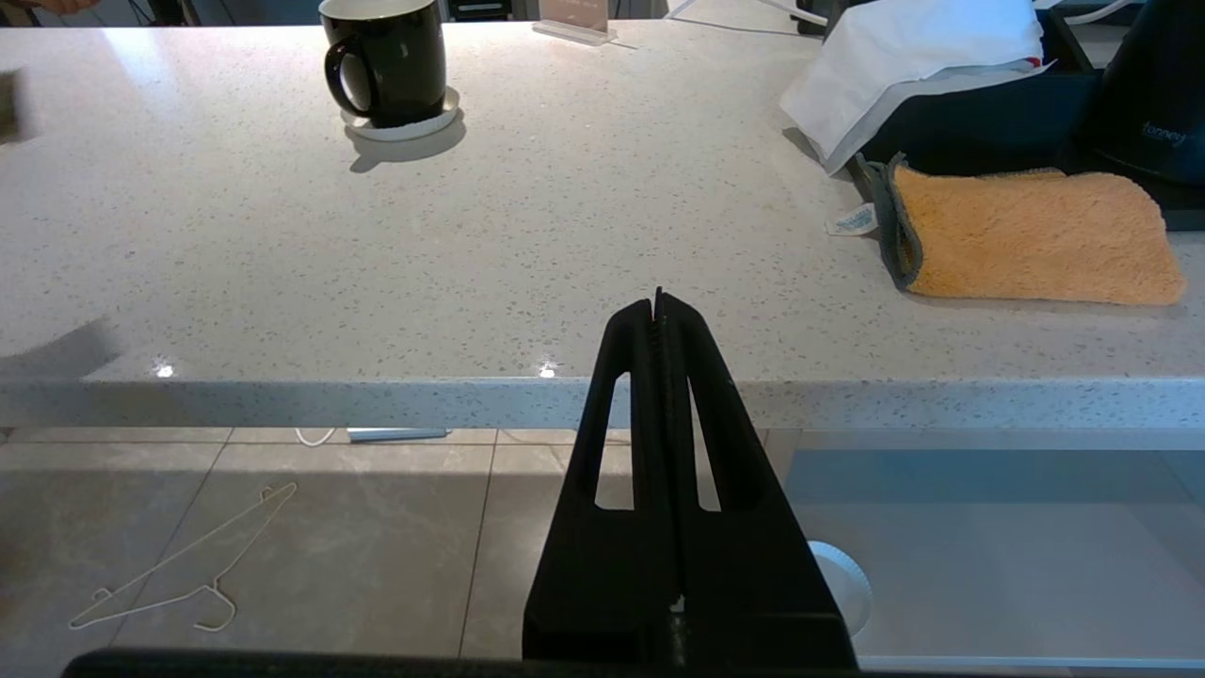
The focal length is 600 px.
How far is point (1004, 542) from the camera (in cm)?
61.9
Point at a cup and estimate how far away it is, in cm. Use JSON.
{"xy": [386, 61], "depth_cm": 44.4}
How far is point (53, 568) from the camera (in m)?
1.103
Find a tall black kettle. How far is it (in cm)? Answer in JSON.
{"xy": [1157, 93], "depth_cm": 39.8}
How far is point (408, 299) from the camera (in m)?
0.332
